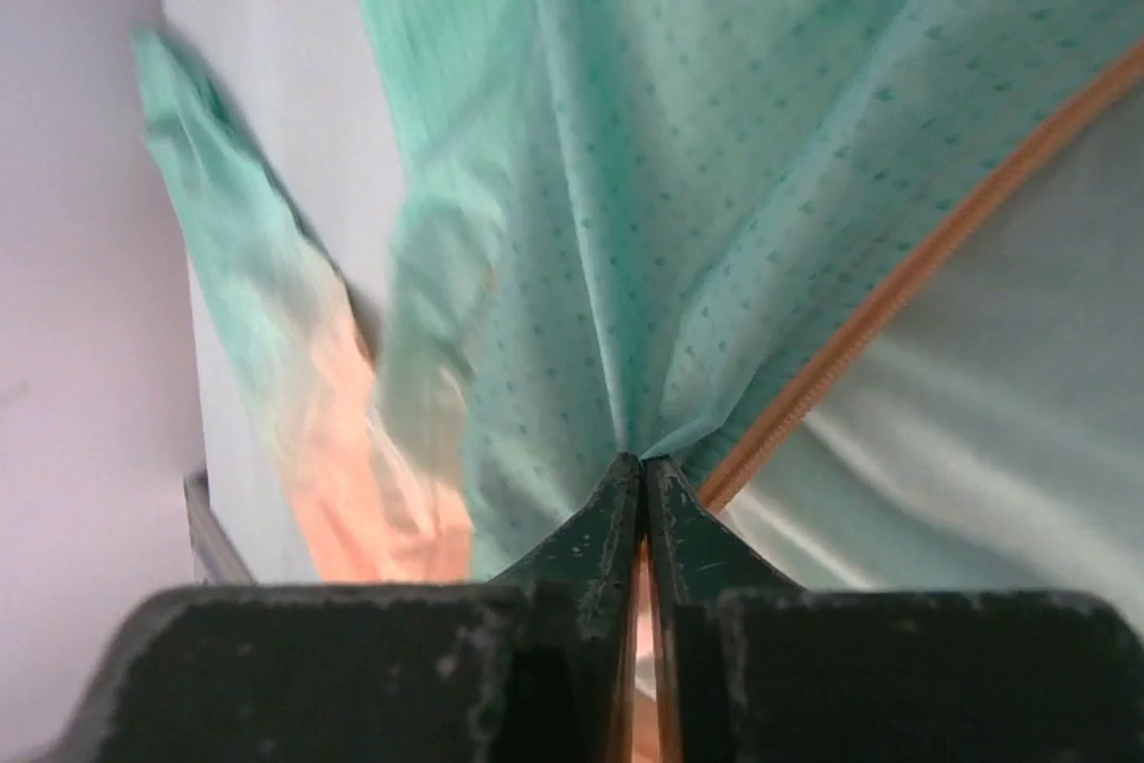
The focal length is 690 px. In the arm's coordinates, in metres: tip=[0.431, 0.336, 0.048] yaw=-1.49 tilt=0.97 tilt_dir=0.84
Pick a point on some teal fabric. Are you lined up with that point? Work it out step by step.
Teal fabric: pixel (687, 162)
Going straight down, the gripper lands at: (739, 429)
Gap right in the image ≈ -0.012 m
Gap up in the image ≈ 0.065 m
Image right, in the arm's axes = (cos(yaw), sin(yaw)) = (cos(-1.49), sin(-1.49)) = (0.081, -0.997)
Image up, in the arm's axes = (-sin(yaw), cos(yaw)) = (0.997, 0.081)
Move = gap right × image right + gap up × image up = -0.012 × (0.081, -0.997) + 0.065 × (0.997, 0.081) = (0.064, 0.017) m
New position = tip + move = (0.431, 0.336) + (0.064, 0.017) = (0.495, 0.353) m
Length of the move = √(0.064² + 0.017²) = 0.066 m
Lined up (within 0.02 m)? 0.066 ≥ 0.02, so no
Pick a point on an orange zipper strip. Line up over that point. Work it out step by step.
Orange zipper strip: pixel (804, 390)
Going straight down, the gripper lands at: (739, 429)
Gap right in the image ≈ 0.023 m
Gap up in the image ≈ 0.016 m
Image right, in the arm's axes = (cos(yaw), sin(yaw)) = (cos(-1.49), sin(-1.49)) = (0.081, -0.997)
Image up, in the arm's axes = (-sin(yaw), cos(yaw)) = (0.997, 0.081)
Move = gap right × image right + gap up × image up = 0.023 × (0.081, -0.997) + 0.016 × (0.997, 0.081) = (0.018, -0.022) m
New position = tip + move = (0.431, 0.336) + (0.018, -0.022) = (0.449, 0.314) m
Length of the move = √(0.018² + (-0.022)²) = 0.028 m
Lined up to begin with (within 0.02 m)? 0.028 ≥ 0.02, so no
